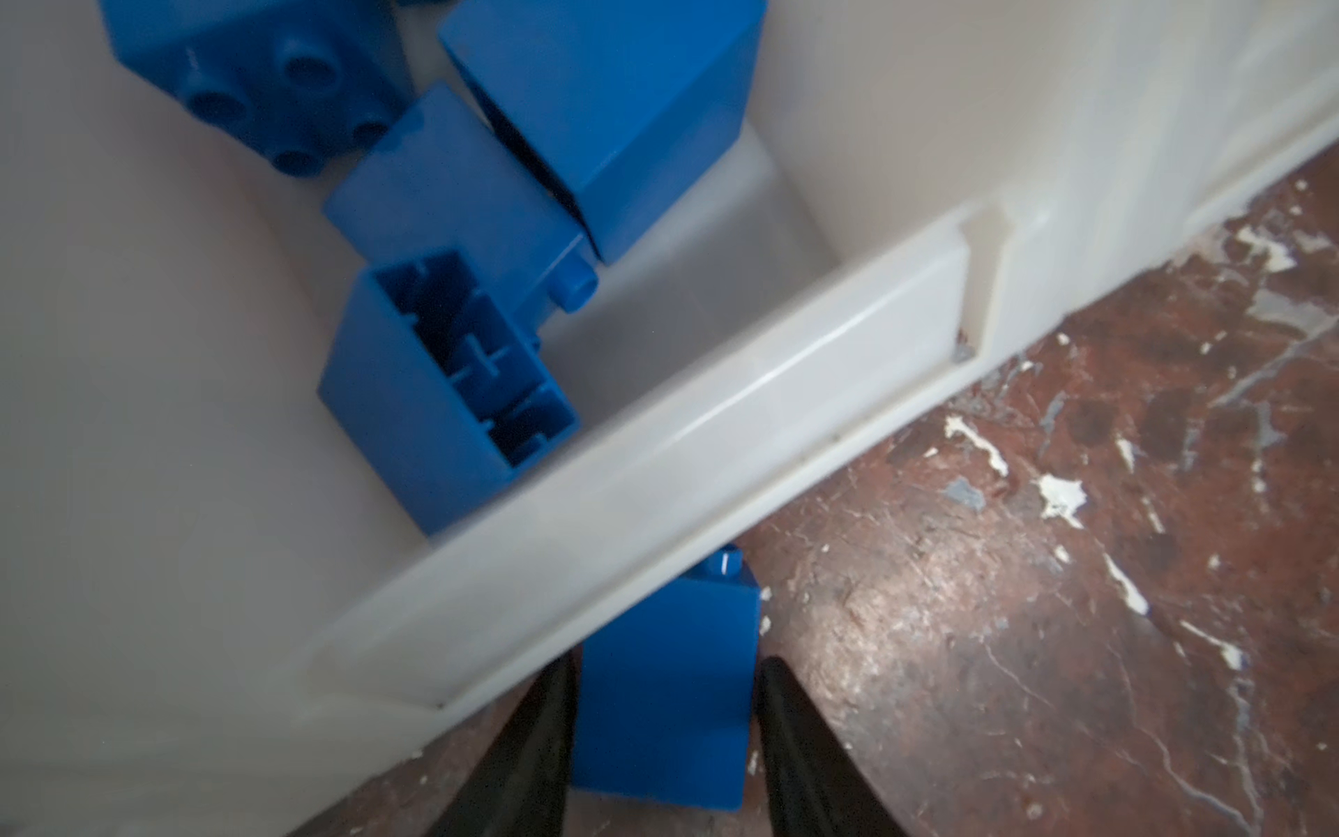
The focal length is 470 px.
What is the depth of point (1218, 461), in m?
0.099
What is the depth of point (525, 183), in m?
0.082
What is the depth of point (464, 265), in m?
0.071
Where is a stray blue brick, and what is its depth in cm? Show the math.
Position in the image: (662, 765)
Edge pixels: (582, 664), (753, 680)
Apparent size = sqrt((753 - 582)**2 + (680 - 664)**2) = 172 px
Actual size ~ 3.1 cm
Depth = focal length * actual size / apparent size = 470 * 3.1 / 172 = 8.5 cm
